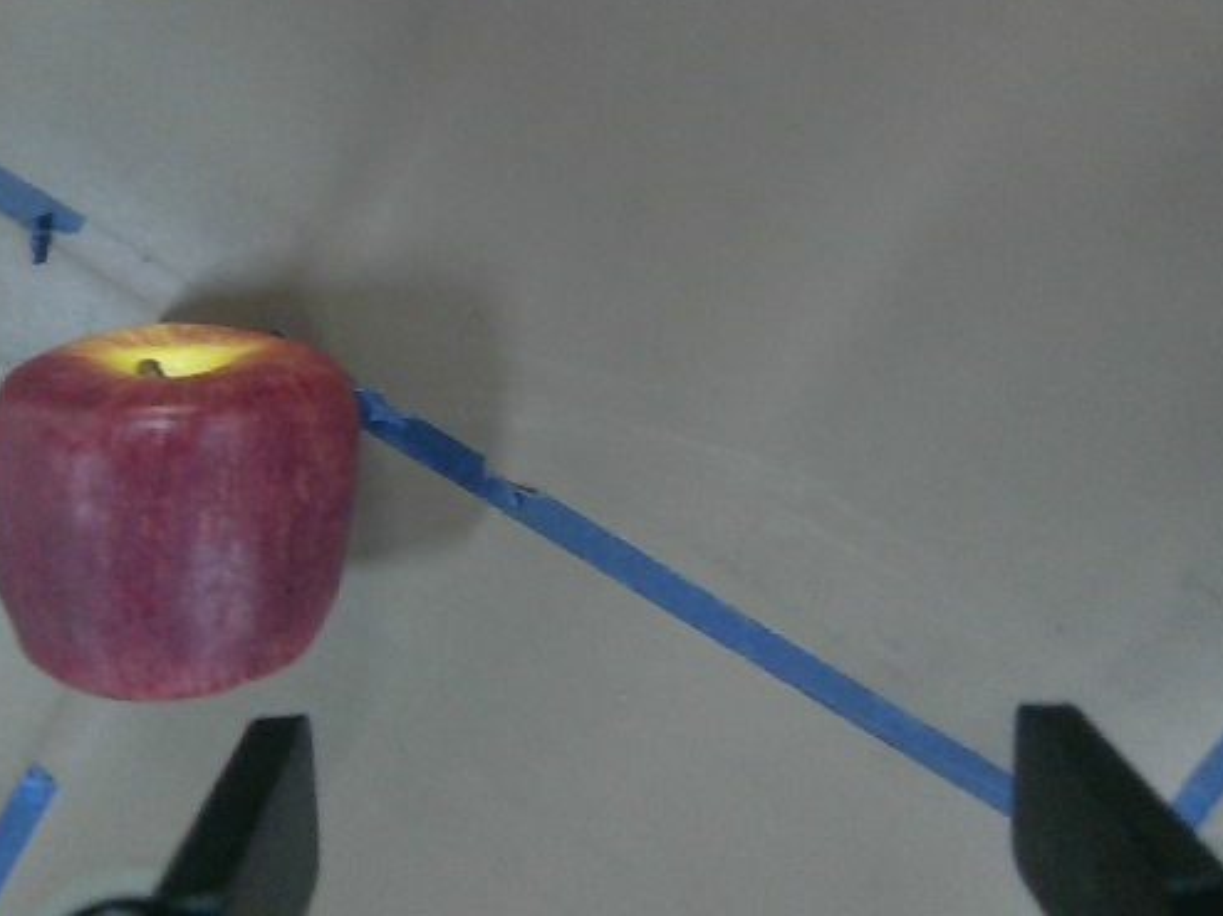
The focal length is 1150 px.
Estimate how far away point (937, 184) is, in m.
0.252
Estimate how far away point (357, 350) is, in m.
0.272
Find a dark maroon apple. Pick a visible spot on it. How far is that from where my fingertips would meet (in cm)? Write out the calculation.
Where the fingertips would meet: at (656, 736), depth ~ 16.0 cm
Dark maroon apple: at (167, 481), depth ~ 21.6 cm
Forward = object depth - fingertip depth = 21.6 - 16.0 = 5.6 cm
Right of the fingertips ~ -8.8 cm
Down from the fingertips ~ -2.8 cm
Total distance = sqrt(forward**2 + right**2 + down**2) = sqrt(5.6**2 + (-8.8)**2 + (-2.8)**2) = 10.8 cm
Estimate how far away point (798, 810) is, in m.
0.287
